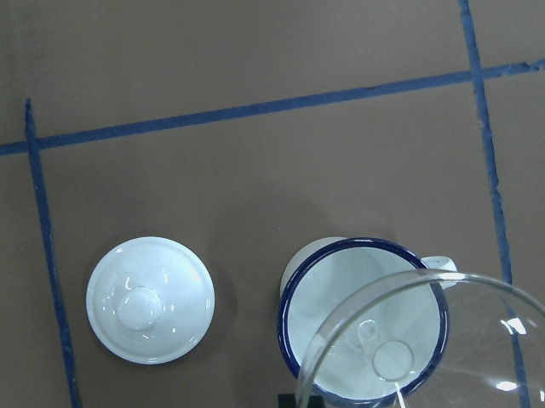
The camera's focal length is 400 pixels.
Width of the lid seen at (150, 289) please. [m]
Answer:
Approx. 0.105 m
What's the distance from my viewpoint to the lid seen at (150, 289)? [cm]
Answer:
Approx. 31.3 cm
